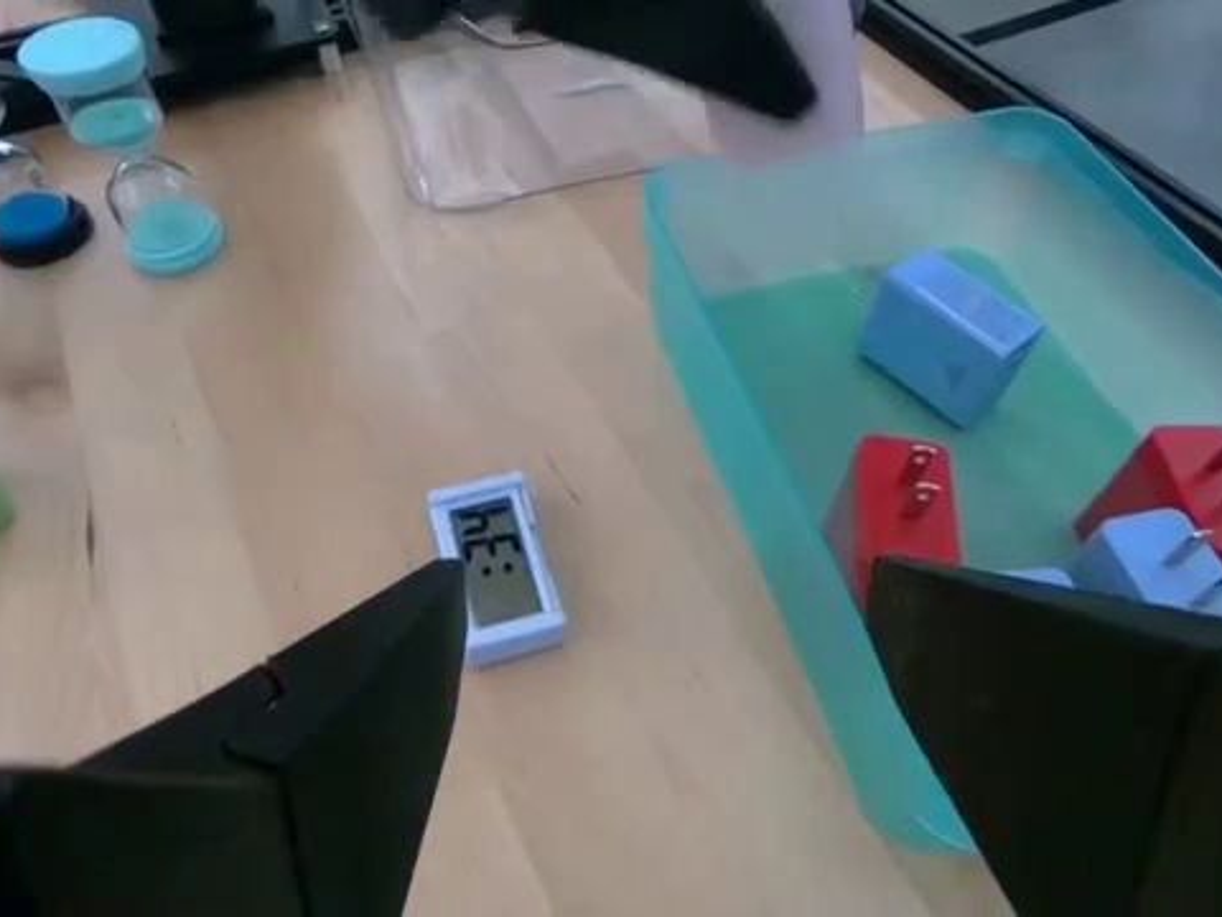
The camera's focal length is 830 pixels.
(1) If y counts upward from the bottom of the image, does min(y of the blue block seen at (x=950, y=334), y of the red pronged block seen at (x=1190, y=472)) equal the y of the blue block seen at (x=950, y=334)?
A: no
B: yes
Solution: A: no
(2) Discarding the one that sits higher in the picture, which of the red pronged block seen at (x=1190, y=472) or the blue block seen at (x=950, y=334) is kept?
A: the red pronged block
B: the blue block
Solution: A: the red pronged block
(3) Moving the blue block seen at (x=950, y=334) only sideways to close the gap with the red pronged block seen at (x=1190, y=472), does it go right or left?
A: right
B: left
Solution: A: right
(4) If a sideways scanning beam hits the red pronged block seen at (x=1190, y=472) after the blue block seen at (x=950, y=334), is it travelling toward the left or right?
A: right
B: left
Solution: A: right
